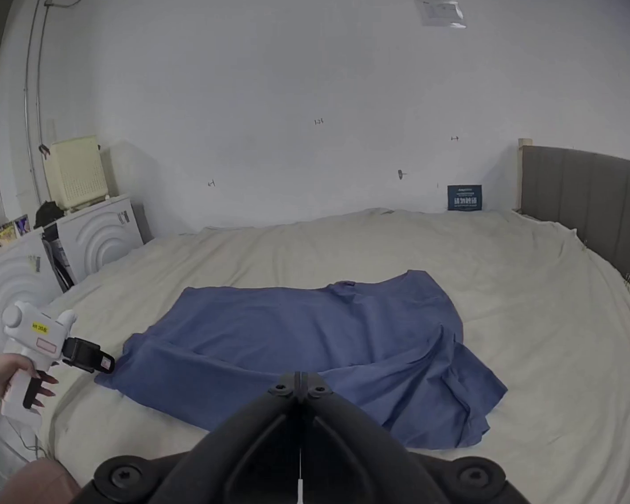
Input: i need the depth for the point at x=430, y=153
(Unit: centimetres)
Output: 100.8 cm
Input: Which is further off, the point at x=504, y=379 or the point at x=476, y=301?
Output: the point at x=476, y=301
Input: What's the distance to the point at x=388, y=154 from the camera position (centimetres)?
Output: 105.4 cm
Input: Find the depth of the point at x=170, y=430. (Unit: centimetres)
Output: 25.0 cm
